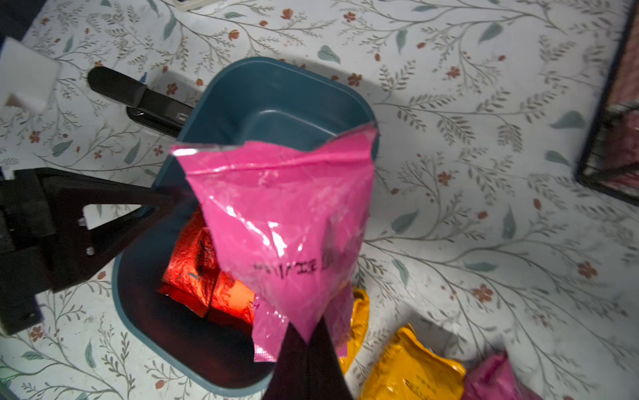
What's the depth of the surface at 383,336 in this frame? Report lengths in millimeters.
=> ~215mm
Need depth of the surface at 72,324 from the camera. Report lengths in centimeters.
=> ~25.6cm
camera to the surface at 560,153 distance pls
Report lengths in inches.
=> ~8.7in
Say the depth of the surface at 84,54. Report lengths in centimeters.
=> ~32.2cm
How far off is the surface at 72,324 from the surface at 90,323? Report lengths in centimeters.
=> ~2.3cm
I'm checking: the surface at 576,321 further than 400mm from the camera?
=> no
